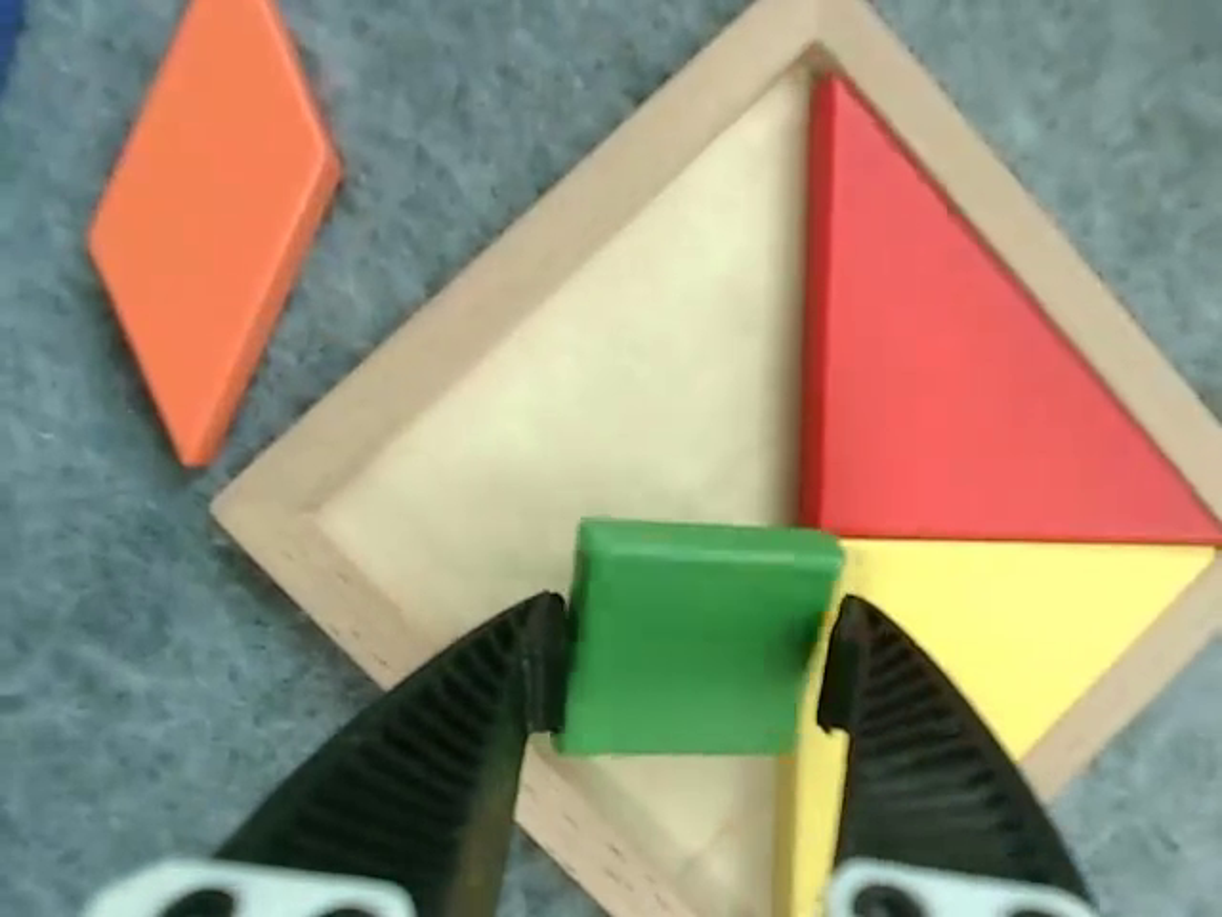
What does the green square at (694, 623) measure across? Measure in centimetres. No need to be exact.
About 3 centimetres, judging by the image.
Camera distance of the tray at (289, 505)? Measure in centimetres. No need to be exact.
Approximately 12 centimetres.
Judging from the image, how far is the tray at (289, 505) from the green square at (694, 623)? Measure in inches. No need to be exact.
Somewhere around 2 inches.
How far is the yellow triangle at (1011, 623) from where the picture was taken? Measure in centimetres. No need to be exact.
Its depth is about 13 centimetres.
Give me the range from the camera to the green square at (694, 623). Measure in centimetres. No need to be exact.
Estimated at 11 centimetres.
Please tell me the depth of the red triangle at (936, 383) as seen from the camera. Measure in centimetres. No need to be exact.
Around 13 centimetres.
